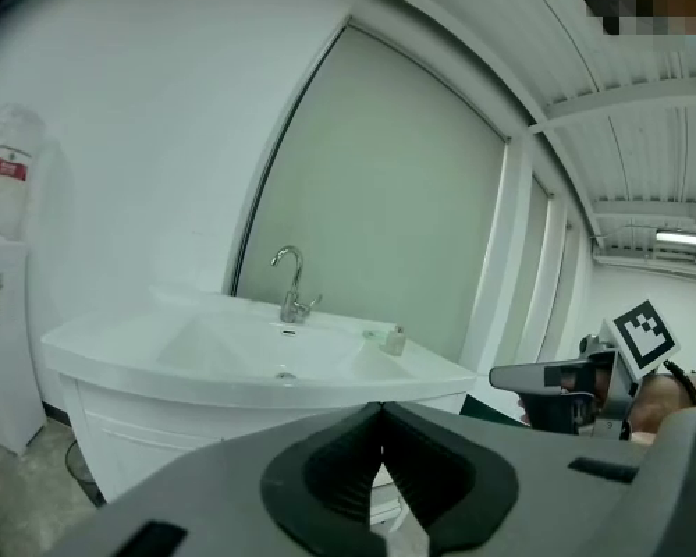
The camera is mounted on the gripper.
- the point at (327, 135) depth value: 0.950 m
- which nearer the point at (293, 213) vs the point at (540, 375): The point at (540, 375)
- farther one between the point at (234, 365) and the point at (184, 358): The point at (234, 365)
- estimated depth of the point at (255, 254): 0.886 m
